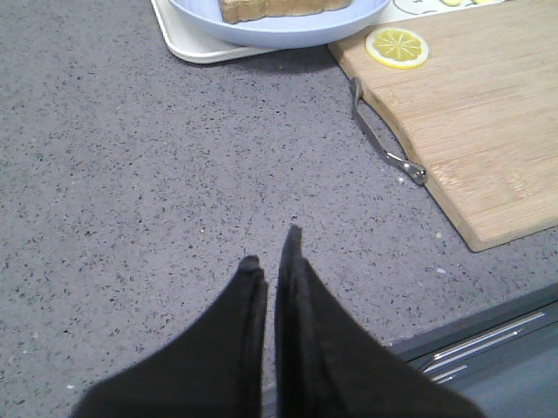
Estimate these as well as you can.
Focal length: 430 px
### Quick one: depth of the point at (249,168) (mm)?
323mm.

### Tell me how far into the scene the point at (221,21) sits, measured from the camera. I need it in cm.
41cm.

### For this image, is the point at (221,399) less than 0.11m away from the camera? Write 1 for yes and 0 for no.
1

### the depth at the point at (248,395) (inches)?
3in.

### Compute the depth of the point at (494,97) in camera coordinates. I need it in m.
0.36m.

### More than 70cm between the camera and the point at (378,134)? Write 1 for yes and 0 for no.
0

